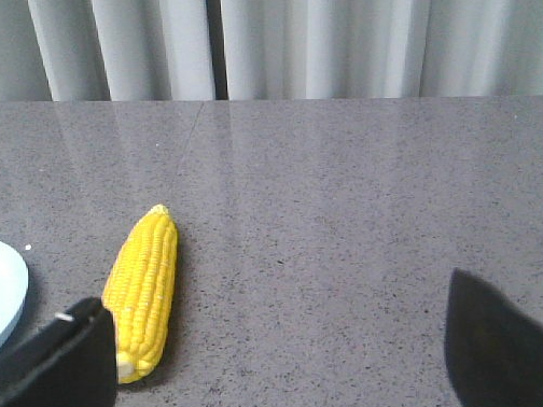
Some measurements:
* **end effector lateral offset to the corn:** 3.9 inches left
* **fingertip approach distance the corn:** 8.8 inches
